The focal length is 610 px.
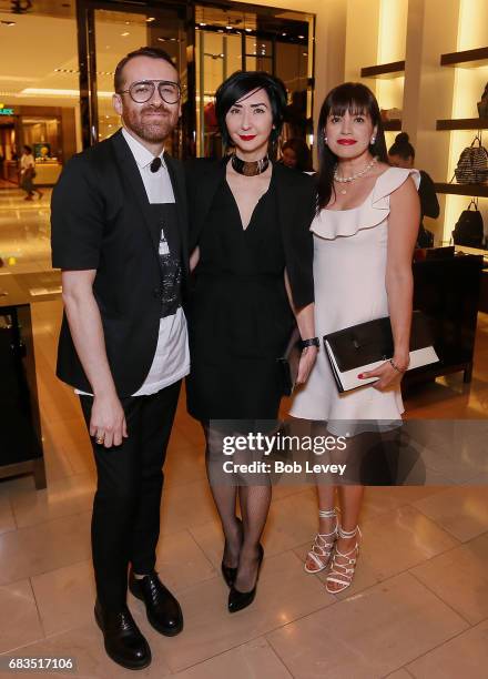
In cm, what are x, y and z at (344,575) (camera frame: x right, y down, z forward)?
(34, 80, 206)

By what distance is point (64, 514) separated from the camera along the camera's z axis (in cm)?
251

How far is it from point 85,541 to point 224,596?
0.61 m

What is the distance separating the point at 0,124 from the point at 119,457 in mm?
30115

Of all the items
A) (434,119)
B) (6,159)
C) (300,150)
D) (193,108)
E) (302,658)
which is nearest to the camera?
(302,658)

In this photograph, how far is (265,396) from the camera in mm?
1796

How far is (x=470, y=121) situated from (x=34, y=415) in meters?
4.51

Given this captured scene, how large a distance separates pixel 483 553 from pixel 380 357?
96 cm

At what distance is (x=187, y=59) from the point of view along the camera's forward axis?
21.8 feet

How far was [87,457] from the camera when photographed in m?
2.99

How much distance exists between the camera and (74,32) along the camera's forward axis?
8.72 meters

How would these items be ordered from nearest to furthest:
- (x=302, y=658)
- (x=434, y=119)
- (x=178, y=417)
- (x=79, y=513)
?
(x=302, y=658)
(x=79, y=513)
(x=178, y=417)
(x=434, y=119)

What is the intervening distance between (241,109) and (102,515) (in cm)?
117

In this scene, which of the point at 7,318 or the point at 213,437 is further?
the point at 7,318

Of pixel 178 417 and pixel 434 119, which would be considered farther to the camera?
pixel 434 119

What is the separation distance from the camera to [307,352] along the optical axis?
6.05 feet

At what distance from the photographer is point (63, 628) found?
6.15 ft

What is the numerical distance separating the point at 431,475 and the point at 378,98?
4.97m

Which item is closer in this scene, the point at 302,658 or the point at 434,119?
the point at 302,658

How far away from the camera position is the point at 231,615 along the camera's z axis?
76.7 inches

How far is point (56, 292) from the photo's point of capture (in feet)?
21.3

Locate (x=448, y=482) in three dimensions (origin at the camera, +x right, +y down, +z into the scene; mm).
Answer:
(929, 647, 2764)

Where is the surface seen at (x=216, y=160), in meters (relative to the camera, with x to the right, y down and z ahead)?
(-0.08, -0.53, 1.79)
